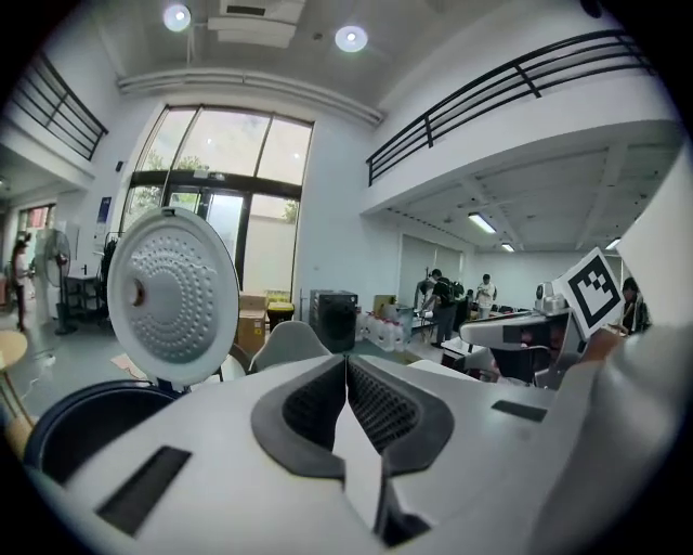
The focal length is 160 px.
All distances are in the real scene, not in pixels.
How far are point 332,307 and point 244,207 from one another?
2.610 meters

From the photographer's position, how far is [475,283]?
580.3 cm

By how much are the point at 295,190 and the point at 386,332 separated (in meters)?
3.363

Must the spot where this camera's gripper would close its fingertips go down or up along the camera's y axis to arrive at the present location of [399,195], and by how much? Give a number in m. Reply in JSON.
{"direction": "up", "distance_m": 1.362}

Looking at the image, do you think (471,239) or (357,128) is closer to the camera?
(357,128)

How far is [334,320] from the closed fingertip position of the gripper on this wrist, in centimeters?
232.1

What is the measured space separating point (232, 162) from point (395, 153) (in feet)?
10.997

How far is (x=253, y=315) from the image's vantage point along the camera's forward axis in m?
2.203

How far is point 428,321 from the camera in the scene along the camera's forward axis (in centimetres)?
461.6

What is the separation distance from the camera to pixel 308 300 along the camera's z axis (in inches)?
111.83

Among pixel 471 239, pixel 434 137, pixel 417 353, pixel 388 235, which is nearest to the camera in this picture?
pixel 434 137

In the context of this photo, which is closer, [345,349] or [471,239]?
[345,349]

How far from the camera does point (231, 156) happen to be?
8.517 ft

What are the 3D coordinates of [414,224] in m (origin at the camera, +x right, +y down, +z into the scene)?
(1.935, -1.425, 4.425)

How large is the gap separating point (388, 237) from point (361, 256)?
3.077ft

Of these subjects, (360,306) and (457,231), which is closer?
(360,306)

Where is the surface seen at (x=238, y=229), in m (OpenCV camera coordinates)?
(-2.086, -0.883, 2.819)

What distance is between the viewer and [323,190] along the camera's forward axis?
3.249 meters

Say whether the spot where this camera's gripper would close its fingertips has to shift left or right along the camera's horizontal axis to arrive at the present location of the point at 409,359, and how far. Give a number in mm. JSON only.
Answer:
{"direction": "right", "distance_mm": 1126}

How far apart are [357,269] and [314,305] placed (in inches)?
59.75

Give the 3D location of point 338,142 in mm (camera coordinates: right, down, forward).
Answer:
(-192, -3169, 3338)

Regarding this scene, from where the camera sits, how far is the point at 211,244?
204 millimetres

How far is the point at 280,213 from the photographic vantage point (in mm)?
3172

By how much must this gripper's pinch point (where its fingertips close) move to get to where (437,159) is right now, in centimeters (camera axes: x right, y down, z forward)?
(119.2, -156.1, 163.7)

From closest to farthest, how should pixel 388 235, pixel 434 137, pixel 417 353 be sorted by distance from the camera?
pixel 434 137 < pixel 417 353 < pixel 388 235

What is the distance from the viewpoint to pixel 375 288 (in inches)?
152.80

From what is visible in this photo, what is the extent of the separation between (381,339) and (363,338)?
387 mm
